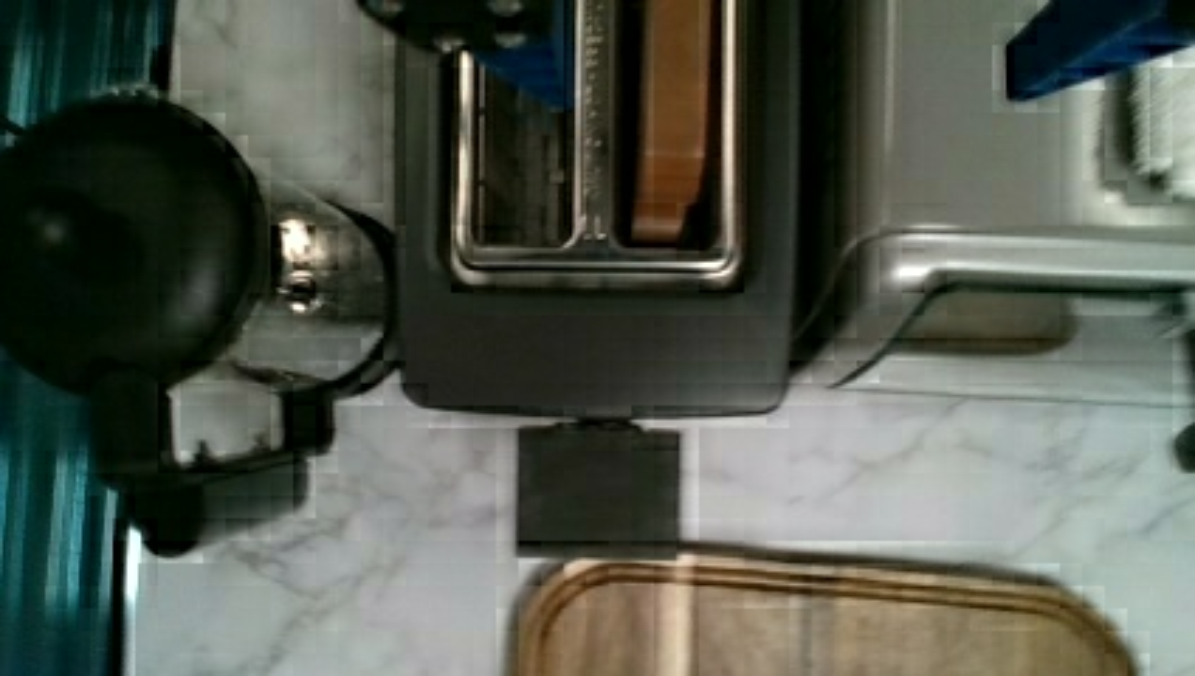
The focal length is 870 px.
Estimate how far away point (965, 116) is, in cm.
25.9
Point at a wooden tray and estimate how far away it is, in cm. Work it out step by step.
Location: (700, 615)
Opposite edges: (522, 616), (1097, 616)
Span in the image = 1097 - 522 = 575 px
Actual span ≈ 28.4 cm
Depth = focal length × actual span / span in the image = 870 × 28.4 / 575 = 43.0 cm
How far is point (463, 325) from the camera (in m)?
0.29
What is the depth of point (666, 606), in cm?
44.1
